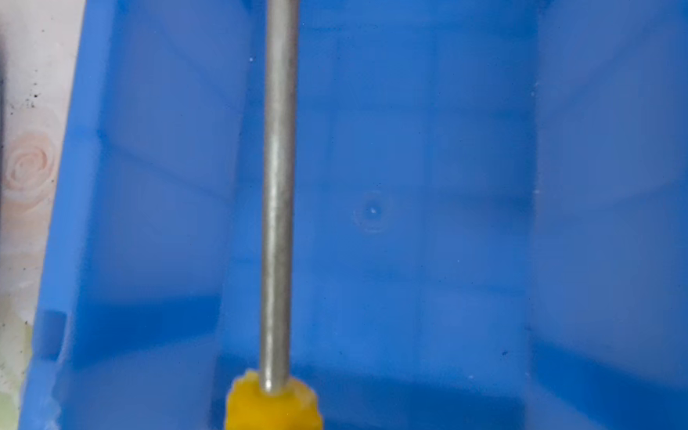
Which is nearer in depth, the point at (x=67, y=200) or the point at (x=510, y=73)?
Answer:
The point at (x=67, y=200)
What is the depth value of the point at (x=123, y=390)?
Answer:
0.148 metres
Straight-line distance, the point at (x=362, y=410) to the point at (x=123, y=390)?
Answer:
0.104 metres
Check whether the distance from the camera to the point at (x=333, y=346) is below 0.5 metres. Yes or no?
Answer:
Yes
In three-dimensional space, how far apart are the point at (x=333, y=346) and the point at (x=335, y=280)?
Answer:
0.025 metres
